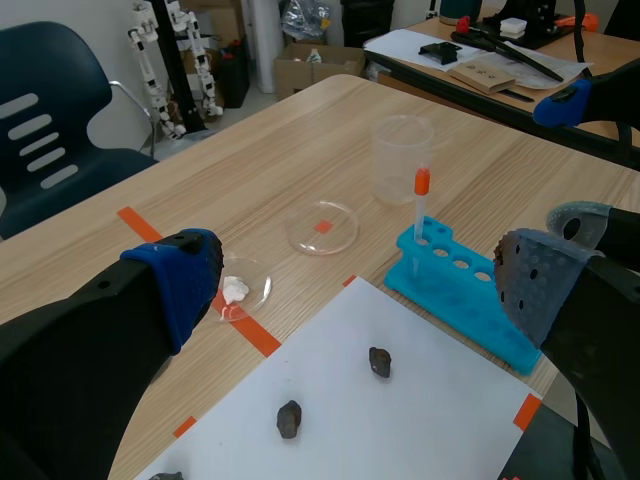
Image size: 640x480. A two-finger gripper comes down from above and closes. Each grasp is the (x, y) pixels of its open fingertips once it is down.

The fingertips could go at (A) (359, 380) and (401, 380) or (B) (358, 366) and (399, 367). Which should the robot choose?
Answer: B

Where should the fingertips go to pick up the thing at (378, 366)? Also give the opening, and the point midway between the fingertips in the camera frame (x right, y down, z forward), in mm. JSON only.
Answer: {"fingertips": [[357, 364], [401, 366]], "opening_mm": 41, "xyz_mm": [52, 110, 363]}

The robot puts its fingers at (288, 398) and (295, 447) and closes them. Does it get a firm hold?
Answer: Yes

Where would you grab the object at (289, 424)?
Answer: [[267, 420], [312, 422]]

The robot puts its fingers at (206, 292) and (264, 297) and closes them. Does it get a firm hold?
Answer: Yes

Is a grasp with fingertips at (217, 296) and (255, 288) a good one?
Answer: Yes

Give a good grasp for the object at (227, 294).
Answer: [[215, 295], [257, 287]]

